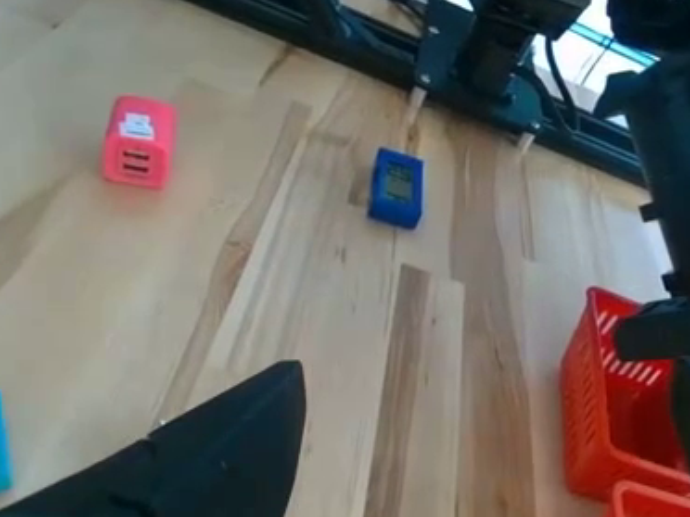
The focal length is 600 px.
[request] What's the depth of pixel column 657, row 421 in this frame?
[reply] roughly 32.4 centimeters
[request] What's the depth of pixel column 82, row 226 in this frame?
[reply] roughly 33.9 centimeters
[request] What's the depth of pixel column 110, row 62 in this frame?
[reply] roughly 44.4 centimeters
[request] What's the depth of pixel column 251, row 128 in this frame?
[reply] roughly 44.1 centimeters
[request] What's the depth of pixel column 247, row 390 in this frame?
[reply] roughly 9.2 centimeters
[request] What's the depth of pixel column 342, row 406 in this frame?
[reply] roughly 30.5 centimeters
